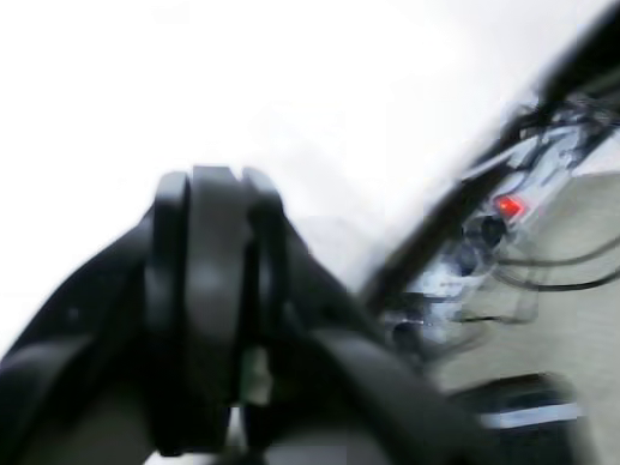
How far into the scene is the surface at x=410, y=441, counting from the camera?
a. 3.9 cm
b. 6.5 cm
b.
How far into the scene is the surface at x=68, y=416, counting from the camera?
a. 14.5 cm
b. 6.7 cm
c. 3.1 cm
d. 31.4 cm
b.
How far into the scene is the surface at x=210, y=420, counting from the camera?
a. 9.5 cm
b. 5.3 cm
a.
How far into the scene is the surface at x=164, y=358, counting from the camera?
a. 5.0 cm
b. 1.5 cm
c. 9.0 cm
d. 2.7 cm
c.
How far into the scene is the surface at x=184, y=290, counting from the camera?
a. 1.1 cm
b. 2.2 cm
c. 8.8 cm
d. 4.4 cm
c.
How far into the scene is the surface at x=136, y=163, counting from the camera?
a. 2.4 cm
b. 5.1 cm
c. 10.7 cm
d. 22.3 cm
d.
